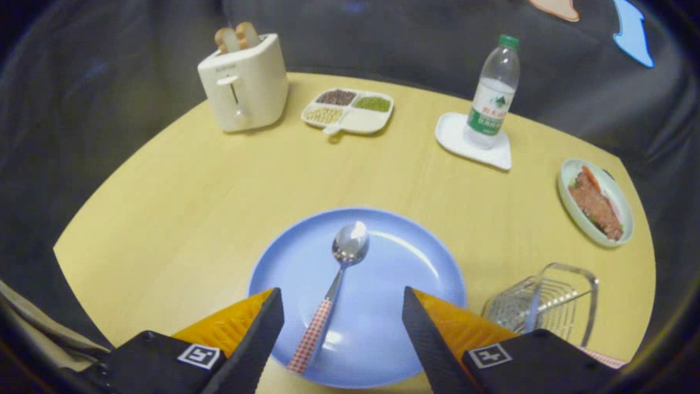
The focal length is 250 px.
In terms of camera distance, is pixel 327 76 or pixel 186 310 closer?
pixel 186 310

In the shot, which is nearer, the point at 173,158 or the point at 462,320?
the point at 462,320

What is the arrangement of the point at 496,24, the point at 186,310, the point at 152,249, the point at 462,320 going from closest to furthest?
1. the point at 462,320
2. the point at 186,310
3. the point at 152,249
4. the point at 496,24

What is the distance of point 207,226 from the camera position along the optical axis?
30.5 centimetres

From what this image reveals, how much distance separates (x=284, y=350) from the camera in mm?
187

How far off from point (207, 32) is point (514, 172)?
98.2cm

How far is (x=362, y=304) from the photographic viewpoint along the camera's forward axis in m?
0.23

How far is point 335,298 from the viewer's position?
232 mm

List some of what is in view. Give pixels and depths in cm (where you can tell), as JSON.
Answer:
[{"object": "blue plate", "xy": [392, 270], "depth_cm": 25.4}, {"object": "bottle", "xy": [492, 95], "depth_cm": 30.9}, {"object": "divided dish", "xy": [348, 111], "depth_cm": 45.0}, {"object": "yellow table", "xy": [198, 207], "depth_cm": 32.6}, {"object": "wire cutlery holder", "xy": [544, 305]}, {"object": "toaster", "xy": [243, 83], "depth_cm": 34.9}]

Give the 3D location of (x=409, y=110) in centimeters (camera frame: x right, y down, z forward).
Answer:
(11.9, -19.9, 47.7)

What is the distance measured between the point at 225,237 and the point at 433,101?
0.50m

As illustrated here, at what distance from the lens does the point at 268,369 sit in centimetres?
18.6

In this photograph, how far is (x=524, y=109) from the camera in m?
0.47

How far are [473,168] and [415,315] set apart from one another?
0.31 meters

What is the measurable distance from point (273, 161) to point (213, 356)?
359 mm

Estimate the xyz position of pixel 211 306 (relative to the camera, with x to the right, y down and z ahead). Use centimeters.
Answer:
(-15.5, 14.1, 23.0)

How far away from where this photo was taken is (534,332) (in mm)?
66

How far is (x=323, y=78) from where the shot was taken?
0.61 metres
